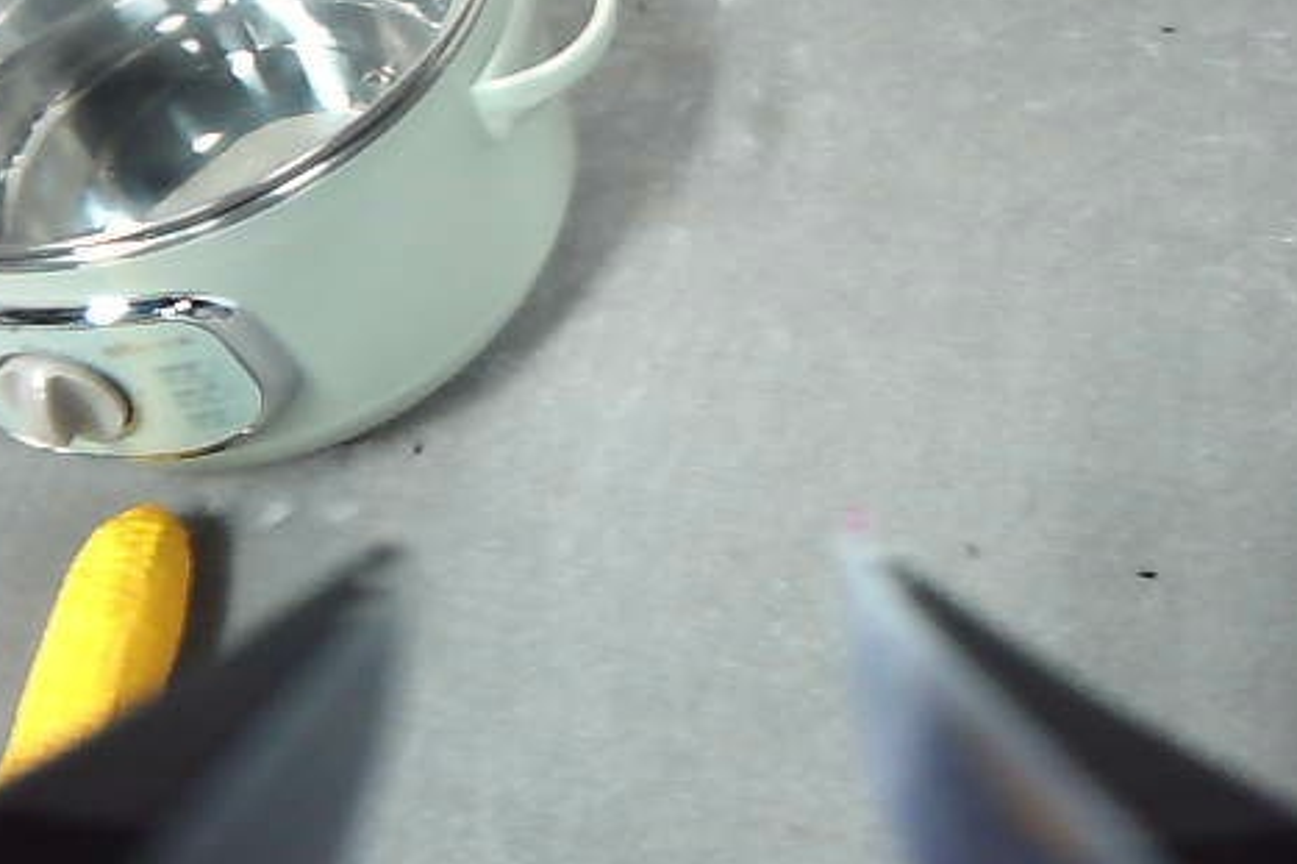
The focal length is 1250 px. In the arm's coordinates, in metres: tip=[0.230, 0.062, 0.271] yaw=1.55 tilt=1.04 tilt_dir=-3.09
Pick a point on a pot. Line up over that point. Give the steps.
Pot: at (195, 115)
Going straight down, the gripper lands: below the picture
Gap right in the picture ≈ -0.200 m
Gap up in the picture ≈ 0.306 m
Picture right, in the arm's axes = (cos(yaw), sin(yaw)) = (cos(1.55), sin(1.55)) = (0.021, 1.000)
Picture up, in the arm's axes = (-sin(yaw), cos(yaw)) = (-1.000, 0.021)
Move = gap right × picture right + gap up × picture up = -0.200 × (0.021, 1.000) + 0.306 × (-1.000, 0.021) = (-0.310, -0.194) m
Target = tip + move = (0.230, 0.062) + (-0.310, -0.194) = (-0.080, -0.132) m
Distance to move = √((-0.310)² + (-0.194)²) = 0.366 m
Already lined up (within 0.02 m)? 0.366 ≥ 0.02, so no
